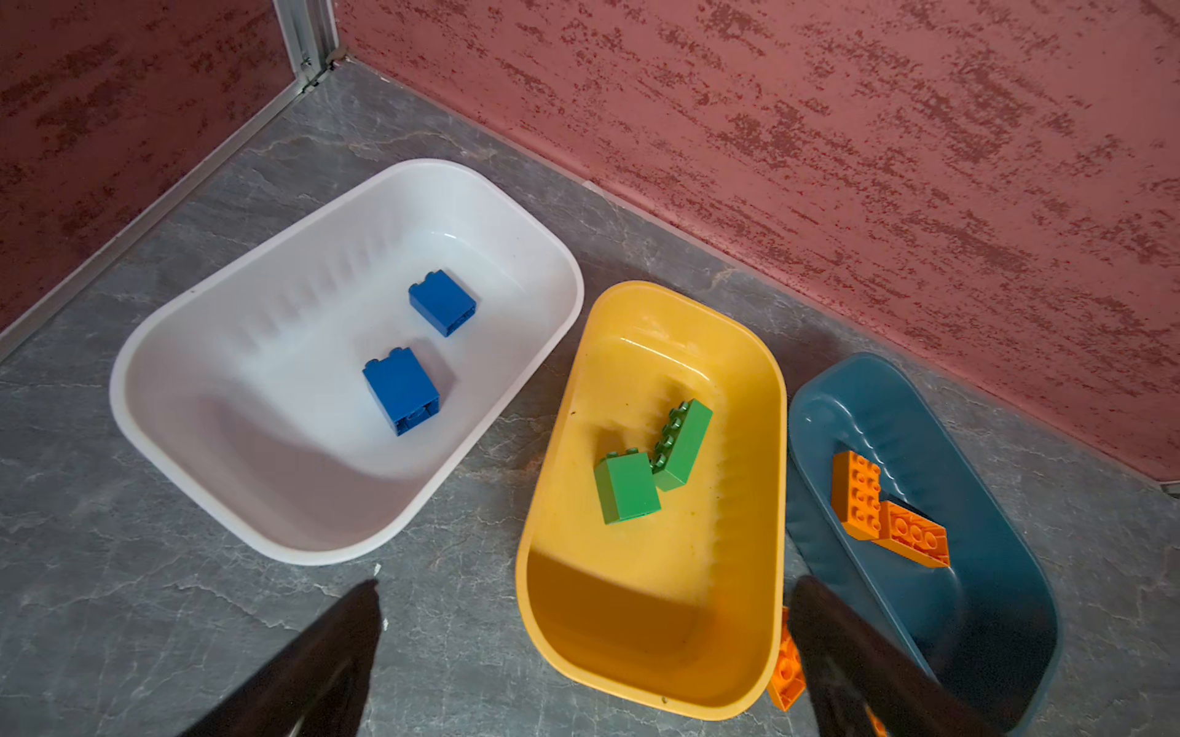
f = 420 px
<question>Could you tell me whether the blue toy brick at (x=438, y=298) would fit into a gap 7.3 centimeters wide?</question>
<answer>yes</answer>
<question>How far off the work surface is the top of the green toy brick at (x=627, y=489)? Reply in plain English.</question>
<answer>The top of the green toy brick at (x=627, y=489) is 3.7 centimeters above the work surface.</answer>
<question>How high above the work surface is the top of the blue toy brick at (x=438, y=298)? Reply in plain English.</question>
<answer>The top of the blue toy brick at (x=438, y=298) is 2.0 centimeters above the work surface.</answer>
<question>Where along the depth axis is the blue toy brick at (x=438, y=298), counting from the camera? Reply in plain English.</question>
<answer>The image puts the blue toy brick at (x=438, y=298) at a depth of 31.3 centimeters.</answer>
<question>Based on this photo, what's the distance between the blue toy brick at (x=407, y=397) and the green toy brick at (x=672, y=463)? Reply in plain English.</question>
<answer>The distance from the blue toy brick at (x=407, y=397) to the green toy brick at (x=672, y=463) is 18.5 centimeters.</answer>
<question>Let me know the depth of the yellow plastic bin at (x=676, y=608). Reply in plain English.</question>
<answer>The yellow plastic bin at (x=676, y=608) has a depth from the camera of 29.3 centimeters.</answer>
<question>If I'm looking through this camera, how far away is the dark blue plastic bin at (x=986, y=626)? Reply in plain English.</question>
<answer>The dark blue plastic bin at (x=986, y=626) appears at a camera distance of 34.5 centimeters.</answer>
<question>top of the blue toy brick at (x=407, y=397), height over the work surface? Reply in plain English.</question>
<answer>The top of the blue toy brick at (x=407, y=397) is 3.5 centimeters above the work surface.</answer>
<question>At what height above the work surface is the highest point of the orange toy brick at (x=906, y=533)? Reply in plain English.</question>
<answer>Measured up from the work surface, the highest point of the orange toy brick at (x=906, y=533) is at 2.4 centimeters.</answer>
